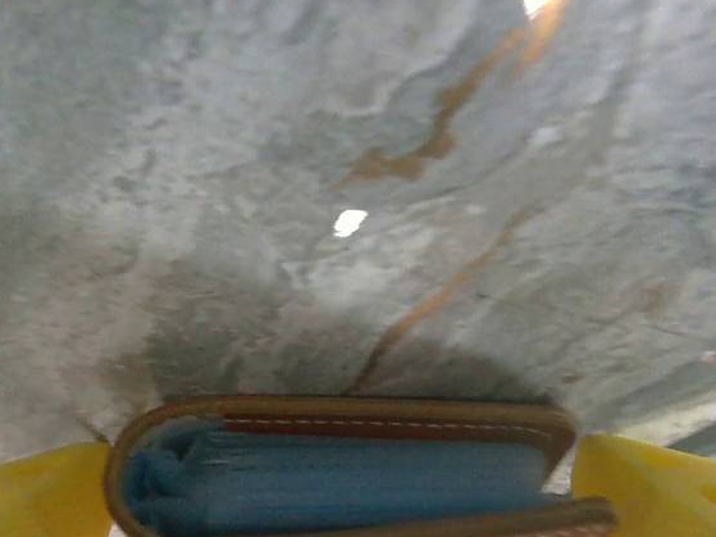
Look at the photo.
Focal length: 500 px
Which of these is closer to the viewer: the spot at x=172, y=109 or the card holder at x=352, y=417?

the spot at x=172, y=109

